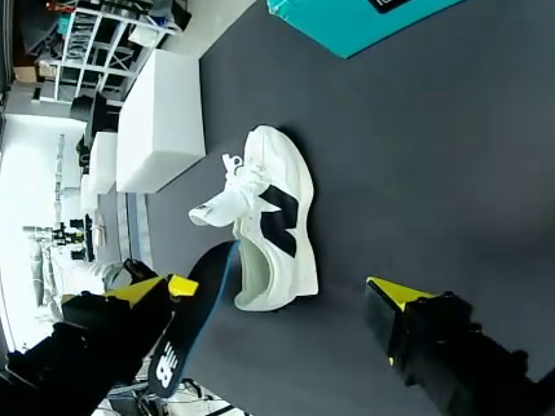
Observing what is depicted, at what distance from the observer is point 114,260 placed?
1512 millimetres

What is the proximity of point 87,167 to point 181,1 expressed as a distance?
102.85 inches

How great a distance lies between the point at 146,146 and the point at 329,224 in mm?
444

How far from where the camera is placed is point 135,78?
3.495m

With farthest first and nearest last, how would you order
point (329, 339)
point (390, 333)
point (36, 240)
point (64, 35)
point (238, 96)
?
1. point (64, 35)
2. point (36, 240)
3. point (238, 96)
4. point (329, 339)
5. point (390, 333)

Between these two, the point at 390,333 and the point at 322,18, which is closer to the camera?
the point at 390,333

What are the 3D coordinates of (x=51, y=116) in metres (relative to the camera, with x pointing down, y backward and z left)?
(-1.492, -3.316, 3.960)

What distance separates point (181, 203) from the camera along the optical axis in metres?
0.737

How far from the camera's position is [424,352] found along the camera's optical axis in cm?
6.1

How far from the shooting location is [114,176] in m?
1.418

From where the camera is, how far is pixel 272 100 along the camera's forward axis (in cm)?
47.3

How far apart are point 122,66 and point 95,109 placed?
3.679ft

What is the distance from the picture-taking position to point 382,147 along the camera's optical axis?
33.2 cm

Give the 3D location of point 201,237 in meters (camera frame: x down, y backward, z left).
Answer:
(0.075, -0.659, 0.190)

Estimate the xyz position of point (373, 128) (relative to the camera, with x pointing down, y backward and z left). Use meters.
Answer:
(-0.105, -0.339, -0.130)

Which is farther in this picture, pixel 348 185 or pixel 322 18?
pixel 348 185

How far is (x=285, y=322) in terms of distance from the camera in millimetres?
461

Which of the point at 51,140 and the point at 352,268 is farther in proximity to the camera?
the point at 51,140

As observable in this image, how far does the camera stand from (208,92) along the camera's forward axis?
0.632 m

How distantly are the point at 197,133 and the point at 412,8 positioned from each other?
0.537 m

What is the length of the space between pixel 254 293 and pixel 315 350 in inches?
6.29

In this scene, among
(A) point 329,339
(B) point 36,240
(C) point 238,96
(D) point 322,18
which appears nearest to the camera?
(D) point 322,18

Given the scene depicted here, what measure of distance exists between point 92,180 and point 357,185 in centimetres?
168.2
